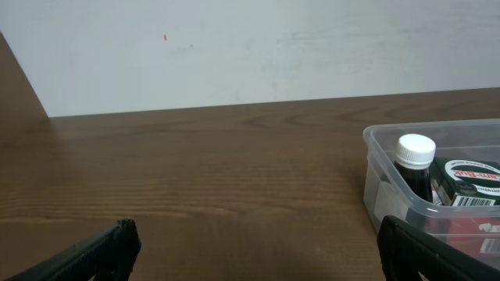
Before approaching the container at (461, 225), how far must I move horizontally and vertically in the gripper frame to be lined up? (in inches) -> right: 6.5 in; down: 2.9 in
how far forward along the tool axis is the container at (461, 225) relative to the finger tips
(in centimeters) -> 7.6 cm
